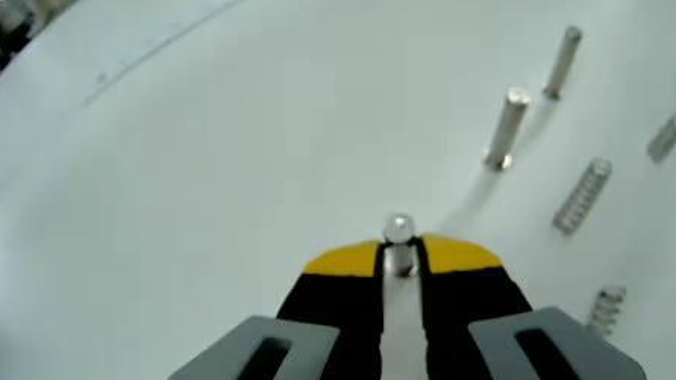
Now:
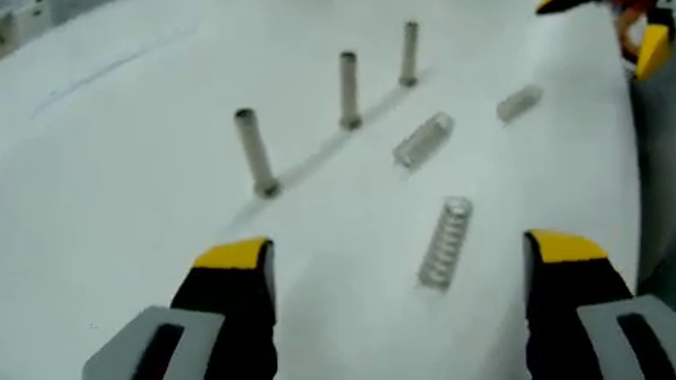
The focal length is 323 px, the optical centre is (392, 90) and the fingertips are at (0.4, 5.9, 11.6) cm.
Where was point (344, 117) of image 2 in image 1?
[492, 156]
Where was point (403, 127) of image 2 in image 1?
[552, 167]
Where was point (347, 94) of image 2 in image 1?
[503, 139]
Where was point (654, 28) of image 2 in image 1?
out of view
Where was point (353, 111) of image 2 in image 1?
[504, 153]
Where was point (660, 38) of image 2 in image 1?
out of view
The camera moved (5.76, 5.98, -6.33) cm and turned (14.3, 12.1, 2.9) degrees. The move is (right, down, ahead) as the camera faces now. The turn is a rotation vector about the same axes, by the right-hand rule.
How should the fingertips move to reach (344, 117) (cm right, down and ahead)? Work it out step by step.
In image 1: (492, 156)
Lens distortion: small
Without the rotation = (492, 156) rotated by (-14.3, -12.1, -2.9) degrees = (431, 238)
Parallax in y = 238 - 117 = 121 px
Pixels from centre = 238 - 90 = 148 px
Depth = (focal length × move down - pixels from centre × move ahead) / parallax = (323 × 5.98 - 148 × (-6.33)) / 121 = (1931.54 - (-936.84)) / 121 = 2868.38 / 121 = 23.7 cm
Right of the camera = (x - centre x) × depth / focal length = (344 - 392) × 23.7 / 323 = -3.5 cm
Down from the camera = (y - centre y) × depth / focal length = (117 - 90) × 23.7 / 323 = 2.0 cm
Offset = (right, down, depth) - fingertips = (-3.5, 2.0, 23.7) - (0.4, 5.9, 11.6) = (-3.9, -3.9, 12.1) cm
Between the fingers? no
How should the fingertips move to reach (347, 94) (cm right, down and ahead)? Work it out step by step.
In image 1: (503, 139)
Lens distortion: small
Without the rotation = (503, 139) rotated by (-14.3, -12.1, -2.9) degrees = (440, 218)
Parallax in y = 218 - 94 = 124 px
Pixels from centre = 218 - 90 = 128 px
Depth = (focal length × move down - pixels from centre × move ahead) / parallax = (323 × 5.98 - 128 × (-6.33)) / 124 = (1931.54 - (-810.24)) / 124 = 2741.78 / 124 = 22.1 cm
Right of the camera = (x - centre x) × depth / focal length = (347 - 392) × 22.1 / 323 = -3.1 cm
Down from the camera = (y - centre y) × depth / focal length = (94 - 90) × 22.1 / 323 = 0.3 cm
Offset = (right, down, depth) - fingertips = (-3.1, 0.3, 22.1) - (0.4, 5.9, 11.6) = (-3.5, -5.6, 10.5) cm
Between the fingers? no
